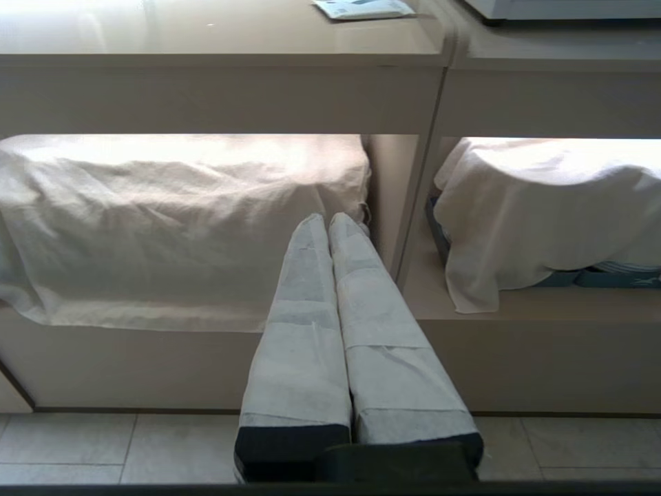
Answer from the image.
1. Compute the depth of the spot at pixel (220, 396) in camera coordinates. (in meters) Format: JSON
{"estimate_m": 1.049}
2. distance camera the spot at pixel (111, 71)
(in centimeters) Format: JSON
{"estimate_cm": 50.7}
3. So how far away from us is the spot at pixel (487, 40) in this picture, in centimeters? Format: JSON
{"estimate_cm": 56.9}
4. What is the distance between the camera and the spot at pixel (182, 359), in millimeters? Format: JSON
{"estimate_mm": 935}
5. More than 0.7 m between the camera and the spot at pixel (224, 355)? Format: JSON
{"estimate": true}
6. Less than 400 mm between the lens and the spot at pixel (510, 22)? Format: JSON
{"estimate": false}
